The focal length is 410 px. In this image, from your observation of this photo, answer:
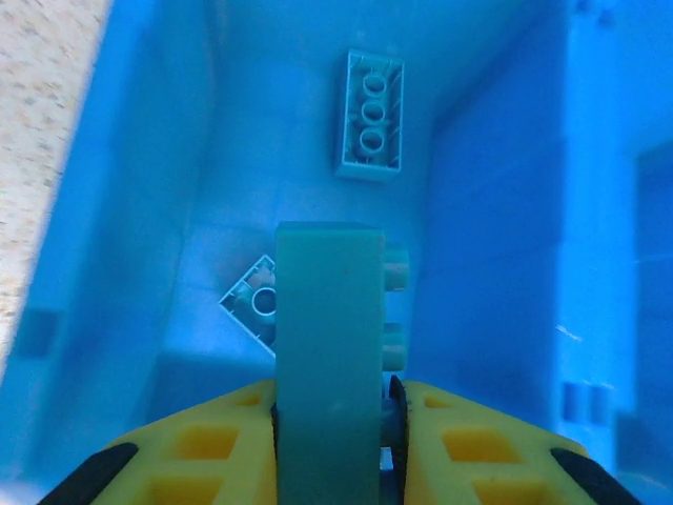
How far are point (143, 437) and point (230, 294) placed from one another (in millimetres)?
122

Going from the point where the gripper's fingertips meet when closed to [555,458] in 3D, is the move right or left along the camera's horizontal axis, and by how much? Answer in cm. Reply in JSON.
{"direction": "right", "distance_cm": 3.1}

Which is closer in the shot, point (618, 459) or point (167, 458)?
point (167, 458)

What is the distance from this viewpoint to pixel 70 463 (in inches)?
4.37

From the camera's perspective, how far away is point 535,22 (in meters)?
0.160

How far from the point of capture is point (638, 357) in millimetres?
251

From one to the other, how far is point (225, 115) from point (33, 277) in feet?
0.493

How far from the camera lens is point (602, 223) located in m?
0.129

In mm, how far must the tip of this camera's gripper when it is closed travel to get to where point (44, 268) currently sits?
76

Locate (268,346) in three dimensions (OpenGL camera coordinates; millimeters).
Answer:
(-31, -43, -185)

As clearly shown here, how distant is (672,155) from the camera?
253 mm

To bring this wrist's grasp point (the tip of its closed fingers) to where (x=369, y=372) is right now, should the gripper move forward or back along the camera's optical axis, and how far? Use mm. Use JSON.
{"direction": "back", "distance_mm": 19}

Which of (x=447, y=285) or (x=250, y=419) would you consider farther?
(x=447, y=285)

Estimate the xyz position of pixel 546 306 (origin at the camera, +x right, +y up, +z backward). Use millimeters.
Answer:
(65, -17, -126)

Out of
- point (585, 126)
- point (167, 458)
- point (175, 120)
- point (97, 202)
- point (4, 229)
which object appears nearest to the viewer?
point (167, 458)

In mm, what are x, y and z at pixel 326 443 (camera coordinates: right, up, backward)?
(-2, -35, -75)

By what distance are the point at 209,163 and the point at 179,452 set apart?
174mm

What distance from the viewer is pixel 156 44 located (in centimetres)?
12.2

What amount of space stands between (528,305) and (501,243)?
3.0 centimetres

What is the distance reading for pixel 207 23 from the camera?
17.4cm

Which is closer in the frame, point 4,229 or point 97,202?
point 97,202

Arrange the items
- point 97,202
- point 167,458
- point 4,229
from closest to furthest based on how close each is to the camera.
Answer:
point 167,458 < point 97,202 < point 4,229

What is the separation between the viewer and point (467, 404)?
7.6 cm

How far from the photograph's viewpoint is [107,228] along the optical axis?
110mm

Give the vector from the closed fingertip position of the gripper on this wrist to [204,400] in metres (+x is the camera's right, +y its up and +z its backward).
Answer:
(-0.065, -0.038, -0.104)

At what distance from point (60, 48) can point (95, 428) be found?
0.640ft

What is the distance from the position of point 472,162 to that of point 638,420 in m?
0.190
